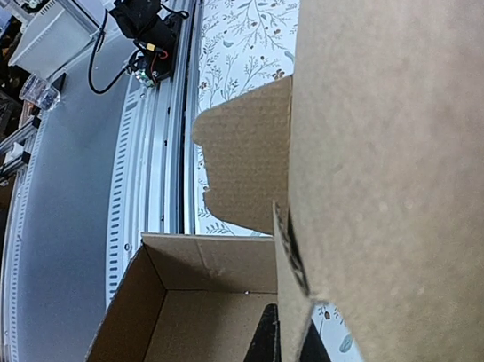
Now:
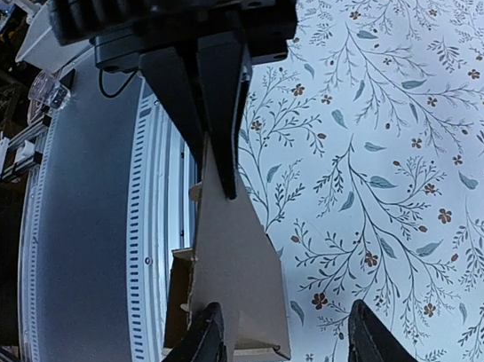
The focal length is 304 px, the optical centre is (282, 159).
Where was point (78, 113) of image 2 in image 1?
[67, 113]
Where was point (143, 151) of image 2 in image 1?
[127, 141]
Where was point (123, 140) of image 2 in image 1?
[109, 134]
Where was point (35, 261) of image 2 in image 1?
[19, 259]
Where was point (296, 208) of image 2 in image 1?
hidden
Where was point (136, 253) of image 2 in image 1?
[116, 241]
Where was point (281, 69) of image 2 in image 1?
[262, 58]
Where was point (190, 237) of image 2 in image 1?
[170, 222]
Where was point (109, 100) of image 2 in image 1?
[98, 97]
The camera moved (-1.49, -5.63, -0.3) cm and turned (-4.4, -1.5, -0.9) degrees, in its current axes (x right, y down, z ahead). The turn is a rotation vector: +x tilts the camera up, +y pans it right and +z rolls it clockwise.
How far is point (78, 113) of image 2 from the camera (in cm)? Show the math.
In image 1: (67, 113)
Lens distortion: too large to triangulate
Estimated depth ~ 61.4 cm
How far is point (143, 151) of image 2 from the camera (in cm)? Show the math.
In image 1: (127, 141)
Lens distortion: too large to triangulate
Estimated depth ~ 48.0 cm
